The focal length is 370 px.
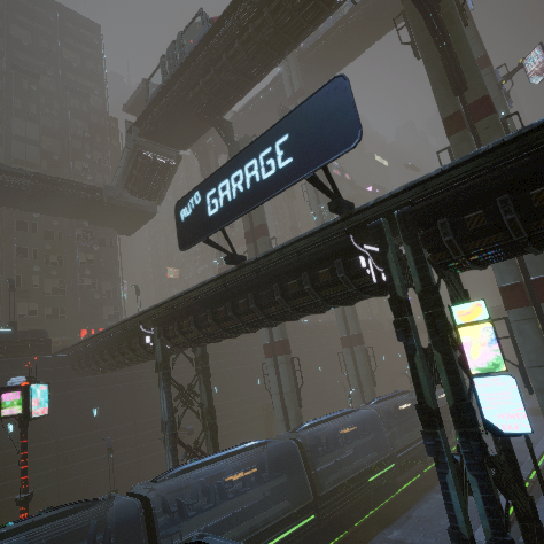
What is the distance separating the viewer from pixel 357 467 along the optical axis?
69.9ft

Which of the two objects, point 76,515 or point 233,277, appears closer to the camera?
point 233,277

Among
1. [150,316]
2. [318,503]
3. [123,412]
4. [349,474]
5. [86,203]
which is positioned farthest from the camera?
[86,203]

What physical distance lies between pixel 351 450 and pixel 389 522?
524 inches

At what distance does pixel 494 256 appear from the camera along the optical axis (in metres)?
9.96

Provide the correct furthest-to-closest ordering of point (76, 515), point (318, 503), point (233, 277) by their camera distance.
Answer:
1. point (76, 515)
2. point (318, 503)
3. point (233, 277)

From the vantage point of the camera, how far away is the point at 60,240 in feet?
133

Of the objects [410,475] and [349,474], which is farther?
[410,475]

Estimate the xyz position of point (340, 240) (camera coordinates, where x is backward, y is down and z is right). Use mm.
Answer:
(-11451, -946, 2051)

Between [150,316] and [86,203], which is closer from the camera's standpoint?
[150,316]

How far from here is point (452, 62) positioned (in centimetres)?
1939

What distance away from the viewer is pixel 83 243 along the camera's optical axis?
40.5m

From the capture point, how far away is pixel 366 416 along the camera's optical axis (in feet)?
80.4

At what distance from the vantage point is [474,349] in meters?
9.44

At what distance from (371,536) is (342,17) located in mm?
44926

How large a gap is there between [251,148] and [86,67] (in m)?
53.0

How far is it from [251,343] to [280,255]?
2995 centimetres

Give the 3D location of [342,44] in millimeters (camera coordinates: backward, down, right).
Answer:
(-41497, -24904, 7572)

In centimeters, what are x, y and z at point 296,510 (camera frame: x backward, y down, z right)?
(-1624, 1064, 105)

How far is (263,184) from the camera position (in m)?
10.8

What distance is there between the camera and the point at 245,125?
51.2 m

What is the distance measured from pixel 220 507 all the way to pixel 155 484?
62.8ft

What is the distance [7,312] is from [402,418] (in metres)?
36.6
